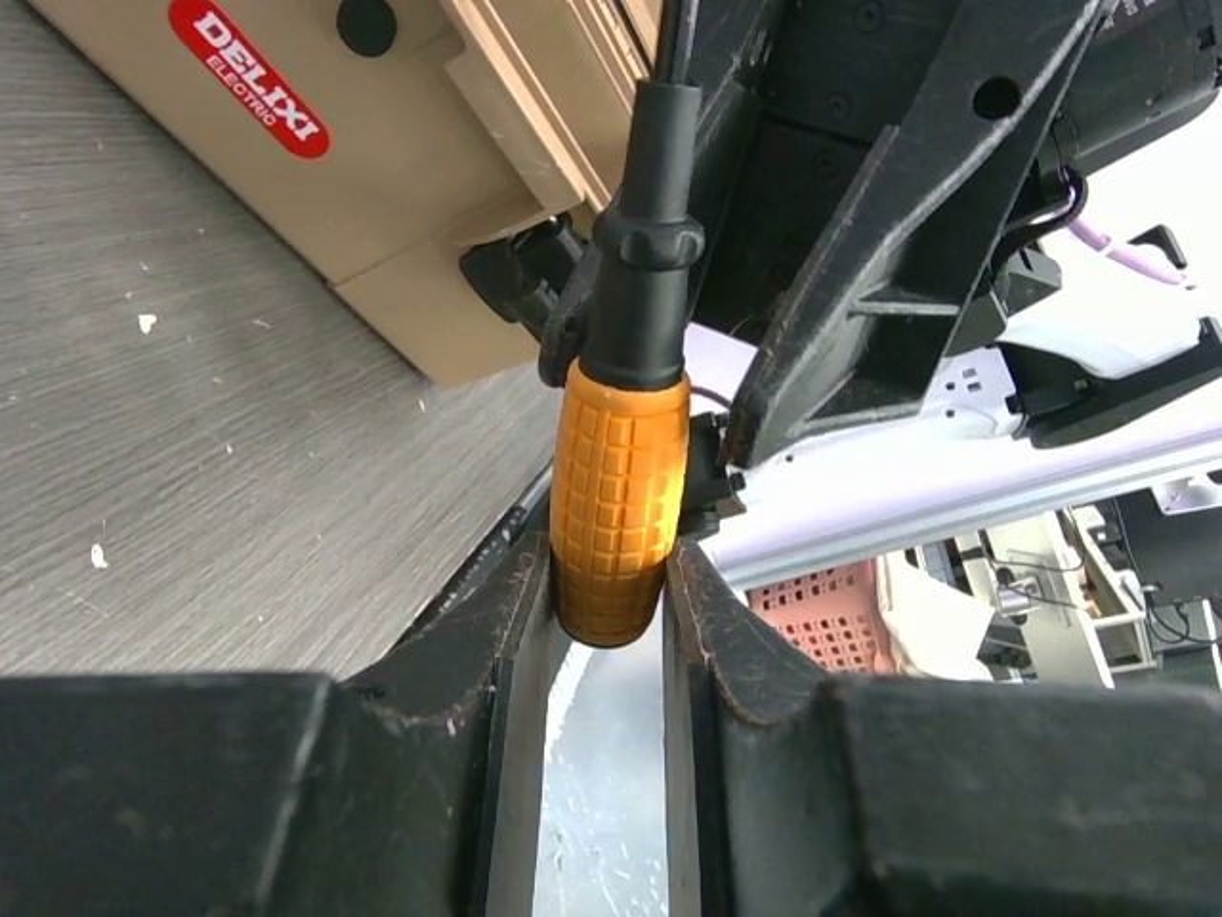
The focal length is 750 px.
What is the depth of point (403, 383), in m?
0.473
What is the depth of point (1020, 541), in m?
1.049
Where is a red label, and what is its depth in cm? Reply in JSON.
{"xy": [205, 29], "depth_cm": 30.7}
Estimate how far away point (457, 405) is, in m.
0.521
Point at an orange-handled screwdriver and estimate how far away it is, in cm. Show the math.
Position in the image: (621, 449)
Endpoints: (598, 646), (665, 81)
Apparent size = √((665 - 598)² + (646 - 81)²) = 569 px
Actual size ≈ 9.1 cm
Depth = focal length × actual size / apparent size = 750 × 9.1 / 569 = 12.0 cm
